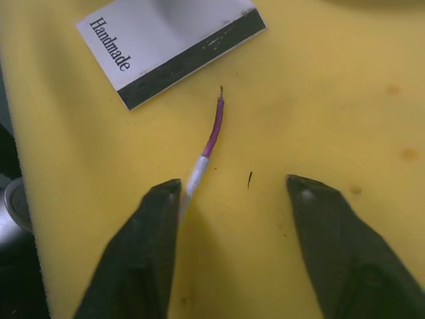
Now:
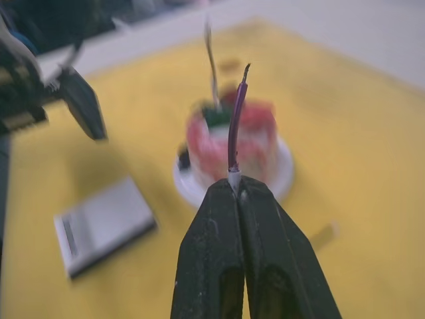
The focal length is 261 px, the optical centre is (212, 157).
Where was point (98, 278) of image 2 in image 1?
[171, 94]
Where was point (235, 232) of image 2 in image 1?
on the gripper
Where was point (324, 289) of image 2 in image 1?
on the gripper
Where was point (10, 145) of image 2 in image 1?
out of view
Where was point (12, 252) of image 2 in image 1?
[21, 68]
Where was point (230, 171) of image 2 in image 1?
moved
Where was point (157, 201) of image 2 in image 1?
out of view
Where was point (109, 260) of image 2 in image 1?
[185, 68]
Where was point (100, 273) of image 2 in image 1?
[172, 87]
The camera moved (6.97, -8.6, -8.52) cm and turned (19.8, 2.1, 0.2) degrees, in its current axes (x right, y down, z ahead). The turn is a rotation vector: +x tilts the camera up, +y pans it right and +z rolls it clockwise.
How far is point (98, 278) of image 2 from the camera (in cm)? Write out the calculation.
Match in image 1: (171, 94)
Lens distortion: small
Corrected for the turn = (171, 94) rotated by (-19.8, -2.1, -0.2) degrees = (162, 186)
Shift in y = 186 - 278 = -92 px
Pixels from centre = 186 - 157 = 29 px
Depth = (focal length × move down - pixels from centre × move ahead) / shift = (261 × (-8.6) - 29 × (-8.52)) / (-92) = (-2244.6 - (-247.08)) / (-92) = -1997.52 / (-92) = 21.7 cm
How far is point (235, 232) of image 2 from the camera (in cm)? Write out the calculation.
Match in image 1: it moves with the camera, so can't triangulate
Depth ≈ 6.5 cm
